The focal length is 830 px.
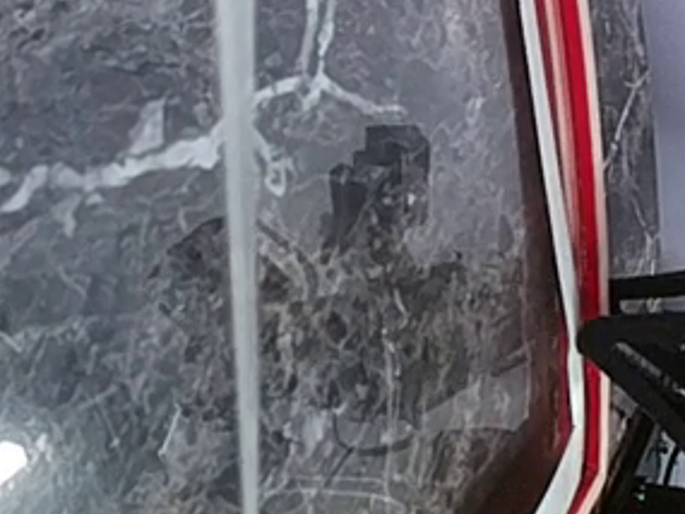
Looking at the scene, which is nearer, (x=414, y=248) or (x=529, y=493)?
(x=414, y=248)

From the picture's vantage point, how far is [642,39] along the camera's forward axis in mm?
519

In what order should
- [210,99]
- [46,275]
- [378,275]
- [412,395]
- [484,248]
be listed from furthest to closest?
[484,248]
[412,395]
[378,275]
[210,99]
[46,275]

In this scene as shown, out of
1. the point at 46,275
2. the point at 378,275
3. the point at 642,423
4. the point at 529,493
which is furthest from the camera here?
the point at 642,423

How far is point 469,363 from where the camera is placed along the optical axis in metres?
0.30

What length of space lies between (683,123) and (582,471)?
31.8cm

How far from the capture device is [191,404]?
175 millimetres

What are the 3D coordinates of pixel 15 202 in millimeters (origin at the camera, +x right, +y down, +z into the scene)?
(-56, -9, 134)

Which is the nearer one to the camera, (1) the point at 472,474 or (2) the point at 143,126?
(2) the point at 143,126

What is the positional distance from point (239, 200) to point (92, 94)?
0.05m

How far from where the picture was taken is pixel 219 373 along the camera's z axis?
0.18 meters

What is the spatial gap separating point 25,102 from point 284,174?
0.251 ft

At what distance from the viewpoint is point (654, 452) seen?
1.922 feet

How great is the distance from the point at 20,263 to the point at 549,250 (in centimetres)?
27.3

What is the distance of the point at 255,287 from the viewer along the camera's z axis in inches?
7.53

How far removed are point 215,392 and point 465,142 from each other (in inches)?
5.55

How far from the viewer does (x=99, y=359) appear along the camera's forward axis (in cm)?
15.2

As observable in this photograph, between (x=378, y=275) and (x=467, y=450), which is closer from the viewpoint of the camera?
(x=378, y=275)

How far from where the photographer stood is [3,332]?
0.13m

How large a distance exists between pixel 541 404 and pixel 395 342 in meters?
0.15

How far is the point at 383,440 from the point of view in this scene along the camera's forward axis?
248 mm

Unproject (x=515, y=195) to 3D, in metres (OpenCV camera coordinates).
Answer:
(0.069, -0.024, 0.326)

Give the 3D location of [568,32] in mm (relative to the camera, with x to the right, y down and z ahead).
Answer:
(99, -95, 338)
